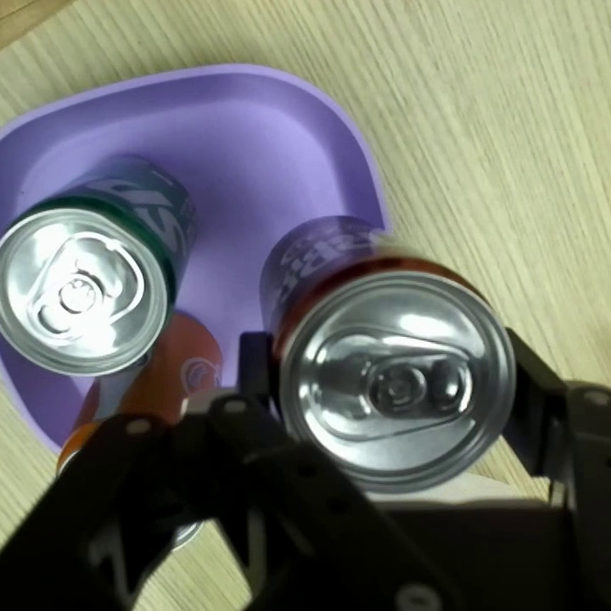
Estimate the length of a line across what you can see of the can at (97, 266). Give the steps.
Physical size ≈ 5.0 cm
Opposite edges: (23, 215), (169, 315)
Apparent size = √((169 − 23)² + (315 − 215)²) = 177 px
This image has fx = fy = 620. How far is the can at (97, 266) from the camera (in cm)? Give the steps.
Depth = focal length × physical size / apparent size = 620 × 5.0 / 177 = 17.5 cm
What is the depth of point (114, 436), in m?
0.112
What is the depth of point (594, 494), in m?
0.090
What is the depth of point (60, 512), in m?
0.094
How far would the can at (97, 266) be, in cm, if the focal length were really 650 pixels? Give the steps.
Depth = focal length × physical size / apparent size = 650 × 5.0 / 177 = 18.4 cm
